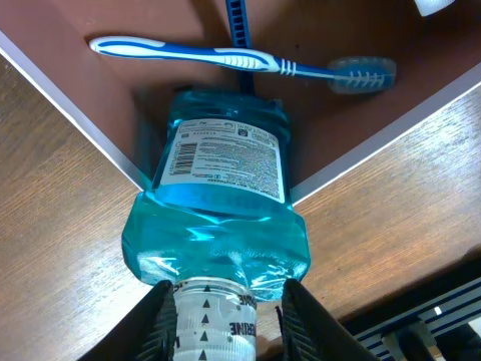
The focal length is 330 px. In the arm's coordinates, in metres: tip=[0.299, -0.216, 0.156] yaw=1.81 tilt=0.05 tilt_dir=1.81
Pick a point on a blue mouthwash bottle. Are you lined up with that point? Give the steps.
Blue mouthwash bottle: pixel (215, 191)
Spot straight below the gripper: (224, 222)
Gap right in the picture ≈ -0.003 m
Gap up in the picture ≈ 0.009 m
Picture right, in the arm's axes = (cos(yaw), sin(yaw)) = (cos(1.81), sin(1.81)) = (-0.237, 0.972)
Picture up, in the arm's axes = (-sin(yaw), cos(yaw)) = (-0.972, -0.237)
Move = gap right * picture right + gap up * picture up = -0.003 * (-0.237, 0.972) + 0.009 * (-0.972, -0.237) = (-0.008, -0.005) m
Goal = tip + move = (0.299, -0.216) + (-0.008, -0.005) = (0.291, -0.221) m
Length of the move = sqrt((-0.008)^2 + (-0.005)^2) = 0.009 m
Lined up (within 0.02 m)? 0.009 < 0.02, so yes
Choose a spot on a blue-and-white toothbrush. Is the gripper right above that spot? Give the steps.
Blue-and-white toothbrush: pixel (239, 60)
Spot straight below the gripper: (224, 222)
Gap right in the picture ≈ 0.012 m
Gap up in the picture ≈ 0.052 m
Picture right, in the arm's axes = (cos(yaw), sin(yaw)) = (cos(1.81), sin(1.81)) = (-0.237, 0.972)
Picture up, in the arm's axes = (-sin(yaw), cos(yaw)) = (-0.972, -0.237)
Move = gap right * picture right + gap up * picture up = 0.012 * (-0.237, 0.972) + 0.052 * (-0.972, -0.237) = (-0.053, -0.001) m
Goal = tip + move = (0.299, -0.216) + (-0.053, -0.001) = (0.246, -0.217) m
Length of the move = sqrt((-0.053)^2 + (-0.001)^2) = 0.053 m
Lined up (within 0.02 m)? 0.053 >= 0.02, so no
